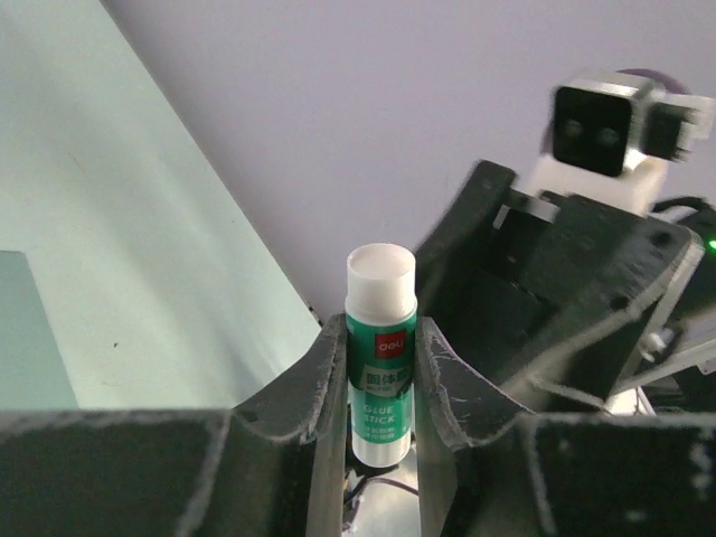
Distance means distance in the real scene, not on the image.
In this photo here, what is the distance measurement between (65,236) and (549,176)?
0.466 meters

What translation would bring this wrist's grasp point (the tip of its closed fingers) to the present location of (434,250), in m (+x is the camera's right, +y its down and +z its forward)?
(0.027, -0.028, 0.074)

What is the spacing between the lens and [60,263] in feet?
1.563

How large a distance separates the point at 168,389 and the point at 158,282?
0.130 meters

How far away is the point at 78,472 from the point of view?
0.033m

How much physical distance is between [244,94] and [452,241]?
2.265ft

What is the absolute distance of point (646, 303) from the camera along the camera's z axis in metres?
0.182

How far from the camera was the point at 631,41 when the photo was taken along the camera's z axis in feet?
2.136

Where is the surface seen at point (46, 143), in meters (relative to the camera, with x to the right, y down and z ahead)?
(-0.331, -0.133, 0.533)

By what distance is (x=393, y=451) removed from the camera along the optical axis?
0.500 feet

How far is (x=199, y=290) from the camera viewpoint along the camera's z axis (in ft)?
2.047

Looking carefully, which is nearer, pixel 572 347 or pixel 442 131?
pixel 572 347

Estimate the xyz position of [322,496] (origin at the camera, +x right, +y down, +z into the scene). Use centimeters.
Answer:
(-0.6, 3.9, 8.2)

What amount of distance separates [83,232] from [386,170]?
44.9 cm

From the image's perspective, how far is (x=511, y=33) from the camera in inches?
27.03

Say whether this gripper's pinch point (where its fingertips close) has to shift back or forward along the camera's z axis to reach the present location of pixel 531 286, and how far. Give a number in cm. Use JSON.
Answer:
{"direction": "forward", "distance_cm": 6.6}

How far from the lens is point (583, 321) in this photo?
18.1cm

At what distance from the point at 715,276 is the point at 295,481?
257mm

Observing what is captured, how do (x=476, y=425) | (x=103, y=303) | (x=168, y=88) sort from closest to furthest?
(x=476, y=425), (x=103, y=303), (x=168, y=88)

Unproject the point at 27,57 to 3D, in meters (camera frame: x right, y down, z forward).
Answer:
(-0.377, -0.241, 0.573)

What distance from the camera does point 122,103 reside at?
0.680 m

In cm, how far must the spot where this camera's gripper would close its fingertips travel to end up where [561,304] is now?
9.4

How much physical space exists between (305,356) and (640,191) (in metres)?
0.183

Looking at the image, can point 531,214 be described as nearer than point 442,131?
Yes

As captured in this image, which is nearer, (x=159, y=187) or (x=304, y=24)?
(x=159, y=187)

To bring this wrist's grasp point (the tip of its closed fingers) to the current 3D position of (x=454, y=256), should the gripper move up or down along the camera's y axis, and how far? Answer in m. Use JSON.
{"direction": "up", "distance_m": 0.025}

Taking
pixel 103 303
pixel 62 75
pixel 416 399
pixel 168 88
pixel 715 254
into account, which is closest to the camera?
pixel 416 399
